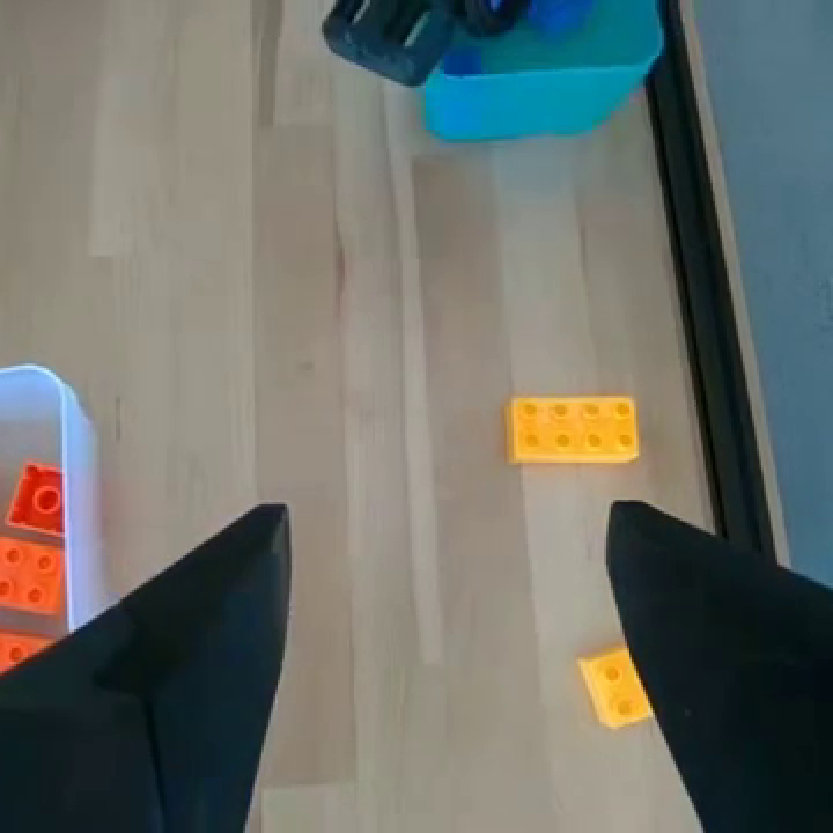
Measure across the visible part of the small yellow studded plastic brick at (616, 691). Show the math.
Real size ≈ 3.2 cm
Endpoints: (603, 656), (628, 723)
Size in the image = √((628 - 603)² + (723 - 656)²) = 72 px
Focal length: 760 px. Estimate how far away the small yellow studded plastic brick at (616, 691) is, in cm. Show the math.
Depth = focal length × real size / size in the image = 760 × 3.2 / 72 = 33.8 cm
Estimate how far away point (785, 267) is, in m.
1.29
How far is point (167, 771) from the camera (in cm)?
6.7
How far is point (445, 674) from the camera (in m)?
0.38
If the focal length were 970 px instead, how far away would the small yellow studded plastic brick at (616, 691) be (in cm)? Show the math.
Depth = focal length × real size / size in the image = 970 × 3.2 / 72 = 43.1 cm
